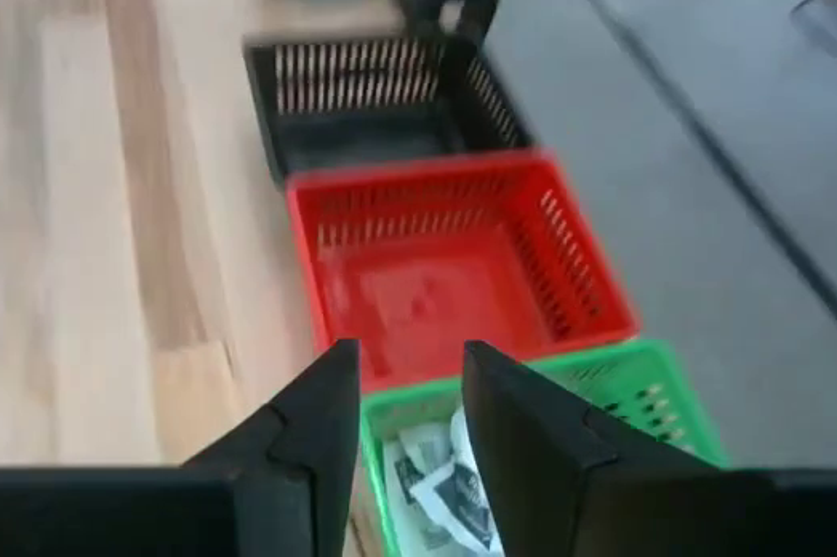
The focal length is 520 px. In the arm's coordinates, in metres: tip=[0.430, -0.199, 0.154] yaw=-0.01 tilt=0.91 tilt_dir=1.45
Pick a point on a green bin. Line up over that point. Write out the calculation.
Green bin: pixel (623, 375)
Going straight down, the gripper lands at: (335, 481)
Offset right in the image ≈ 0.138 m
Offset up in the image ≈ 0.047 m
Image right, in the arm's axes = (cos(yaw), sin(yaw)) = (cos(-0.01), sin(-0.01)) = (1.000, -0.010)
Image up, in the arm's axes = (-sin(yaw), cos(yaw)) = (0.010, 1.000)
Move = offset right * image right + offset up * image up = 0.138 * (1.000, -0.010) + 0.047 * (0.010, 1.000) = (0.138, 0.046) m
Goal = tip + move = (0.430, -0.199) + (0.138, 0.046) = (0.568, -0.153) m
Distance to move = sqrt(0.138^2 + 0.046^2) = 0.145 m
Lined up before the move (within 0.02 m)? 0.145 >= 0.02, so no
